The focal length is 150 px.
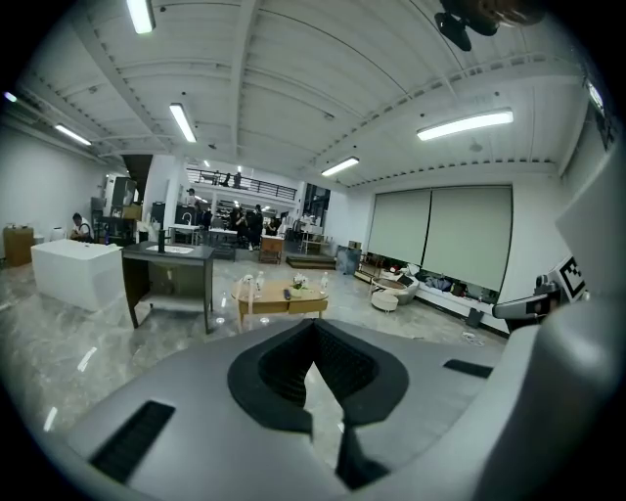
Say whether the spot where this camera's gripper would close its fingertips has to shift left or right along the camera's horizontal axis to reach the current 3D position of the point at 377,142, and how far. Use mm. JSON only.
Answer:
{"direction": "right", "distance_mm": 1192}

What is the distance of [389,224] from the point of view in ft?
12.638

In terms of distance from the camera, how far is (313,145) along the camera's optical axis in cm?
276.0

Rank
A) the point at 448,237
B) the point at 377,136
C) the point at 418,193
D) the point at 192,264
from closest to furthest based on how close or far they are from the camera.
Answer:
the point at 192,264, the point at 377,136, the point at 448,237, the point at 418,193

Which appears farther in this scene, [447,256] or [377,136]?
[447,256]

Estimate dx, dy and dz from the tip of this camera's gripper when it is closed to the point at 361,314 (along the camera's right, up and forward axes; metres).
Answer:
(0.749, -0.952, 1.948)

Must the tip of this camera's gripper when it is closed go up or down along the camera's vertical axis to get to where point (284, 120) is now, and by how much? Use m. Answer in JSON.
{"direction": "up", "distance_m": 2.236}

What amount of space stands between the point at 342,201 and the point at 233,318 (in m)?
5.140

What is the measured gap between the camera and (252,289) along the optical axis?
44.13 inches

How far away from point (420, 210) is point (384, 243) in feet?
4.268

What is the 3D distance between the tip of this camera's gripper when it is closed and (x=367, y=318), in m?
2.225

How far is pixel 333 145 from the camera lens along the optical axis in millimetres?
2647

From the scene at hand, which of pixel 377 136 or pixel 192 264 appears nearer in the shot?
pixel 192 264

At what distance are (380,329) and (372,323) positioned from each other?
152 millimetres

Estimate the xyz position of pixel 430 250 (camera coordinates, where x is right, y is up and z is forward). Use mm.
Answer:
(2724, -39, 2828)

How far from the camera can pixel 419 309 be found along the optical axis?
2336 millimetres

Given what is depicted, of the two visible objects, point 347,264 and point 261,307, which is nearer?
point 261,307

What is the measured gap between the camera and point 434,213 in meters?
2.759

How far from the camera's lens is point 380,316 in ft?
6.687

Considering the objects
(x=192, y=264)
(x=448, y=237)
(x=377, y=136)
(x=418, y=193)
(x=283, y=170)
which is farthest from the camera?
(x=283, y=170)

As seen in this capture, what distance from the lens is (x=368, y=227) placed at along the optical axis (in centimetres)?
438.1

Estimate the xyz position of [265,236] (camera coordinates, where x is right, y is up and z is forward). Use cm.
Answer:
(-125.5, 32.9, 393.1)

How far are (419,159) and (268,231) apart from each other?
4.528 meters

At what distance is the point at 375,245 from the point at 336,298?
2494mm

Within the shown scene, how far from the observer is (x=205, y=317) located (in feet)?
3.602

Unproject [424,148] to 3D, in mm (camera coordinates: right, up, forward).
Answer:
(2019, 1783, 1934)

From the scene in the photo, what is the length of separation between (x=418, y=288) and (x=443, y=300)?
61.3 cm
